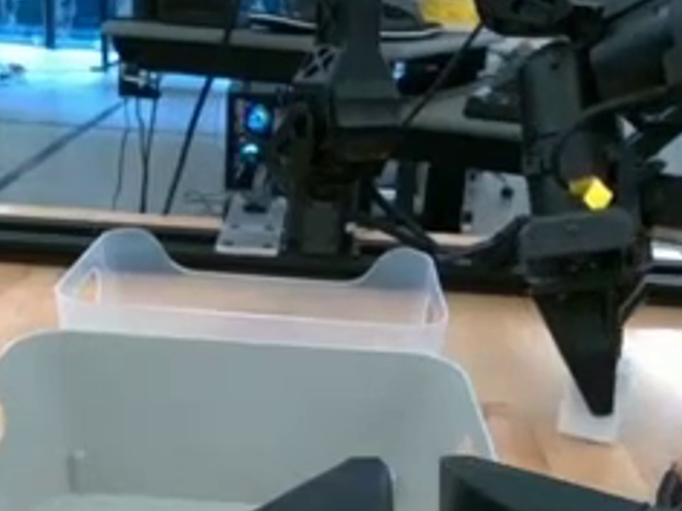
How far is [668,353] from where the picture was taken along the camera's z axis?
68.9 cm

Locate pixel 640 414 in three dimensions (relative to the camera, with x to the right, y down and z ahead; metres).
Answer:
(0.187, 0.100, 0.584)

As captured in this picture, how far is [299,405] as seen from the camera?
44.1 cm

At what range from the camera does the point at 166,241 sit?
2.795 feet

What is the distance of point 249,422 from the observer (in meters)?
0.446

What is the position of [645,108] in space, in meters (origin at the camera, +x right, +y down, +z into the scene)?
(0.161, -0.077, 0.505)

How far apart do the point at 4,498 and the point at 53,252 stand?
0.434 m

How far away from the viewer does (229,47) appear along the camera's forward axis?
4.577 ft

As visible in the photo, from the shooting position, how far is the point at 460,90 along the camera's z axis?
1.402 m

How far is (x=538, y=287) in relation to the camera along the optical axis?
50.1 centimetres

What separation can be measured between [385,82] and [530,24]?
8.26 inches

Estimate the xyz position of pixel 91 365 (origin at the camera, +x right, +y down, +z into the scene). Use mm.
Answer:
(-119, 52, 439)

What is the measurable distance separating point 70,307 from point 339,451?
166 millimetres

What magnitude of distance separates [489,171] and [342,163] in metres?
0.563

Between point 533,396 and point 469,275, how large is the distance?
219 millimetres

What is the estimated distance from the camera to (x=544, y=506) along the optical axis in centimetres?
7.6

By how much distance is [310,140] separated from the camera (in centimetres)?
75.3

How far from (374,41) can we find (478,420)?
1.369 ft
